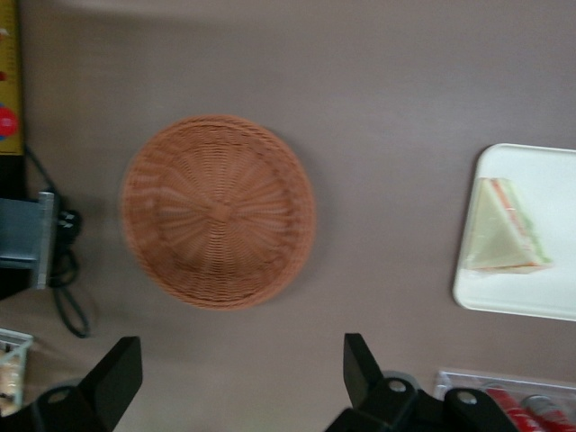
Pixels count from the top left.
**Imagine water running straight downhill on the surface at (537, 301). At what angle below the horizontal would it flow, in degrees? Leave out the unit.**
0

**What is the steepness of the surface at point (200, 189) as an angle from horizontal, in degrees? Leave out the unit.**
2

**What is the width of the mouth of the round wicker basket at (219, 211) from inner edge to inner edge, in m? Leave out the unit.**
0.276

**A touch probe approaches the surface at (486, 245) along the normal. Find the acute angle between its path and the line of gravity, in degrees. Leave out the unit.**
1

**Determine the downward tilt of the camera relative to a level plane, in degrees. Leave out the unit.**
80

